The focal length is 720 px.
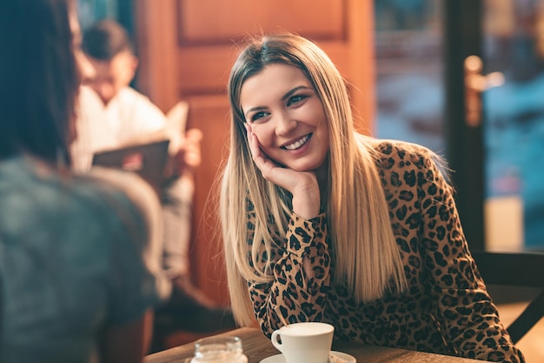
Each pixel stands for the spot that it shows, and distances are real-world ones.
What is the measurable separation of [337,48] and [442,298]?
2.17m

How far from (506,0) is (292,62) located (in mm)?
3044

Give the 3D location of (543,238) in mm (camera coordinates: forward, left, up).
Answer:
(4160, -1574, -327)

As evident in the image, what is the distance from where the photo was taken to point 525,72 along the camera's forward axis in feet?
13.1

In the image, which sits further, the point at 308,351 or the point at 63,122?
the point at 308,351

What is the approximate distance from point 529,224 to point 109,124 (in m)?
2.51

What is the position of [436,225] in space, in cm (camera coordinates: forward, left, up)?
(139, -32, -8)

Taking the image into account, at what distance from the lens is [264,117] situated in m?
1.29

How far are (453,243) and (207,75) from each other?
199 cm

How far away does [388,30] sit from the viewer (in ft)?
14.9

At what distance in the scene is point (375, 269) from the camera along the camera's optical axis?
1311mm

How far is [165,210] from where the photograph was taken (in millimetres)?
3076

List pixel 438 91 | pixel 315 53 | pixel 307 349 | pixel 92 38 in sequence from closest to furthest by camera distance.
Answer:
pixel 307 349 → pixel 315 53 → pixel 92 38 → pixel 438 91

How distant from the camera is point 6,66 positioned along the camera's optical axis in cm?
67

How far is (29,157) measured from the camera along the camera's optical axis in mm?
675

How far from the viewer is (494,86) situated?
12.7ft

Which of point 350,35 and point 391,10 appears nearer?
point 350,35

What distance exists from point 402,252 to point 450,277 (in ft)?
0.33

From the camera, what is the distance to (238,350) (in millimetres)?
962

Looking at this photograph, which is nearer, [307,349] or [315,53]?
[307,349]

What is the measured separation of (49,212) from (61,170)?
47 mm

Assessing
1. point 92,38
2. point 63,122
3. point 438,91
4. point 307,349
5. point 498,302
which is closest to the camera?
point 63,122

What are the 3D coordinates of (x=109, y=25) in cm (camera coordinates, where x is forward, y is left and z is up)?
(302, 69, 65)
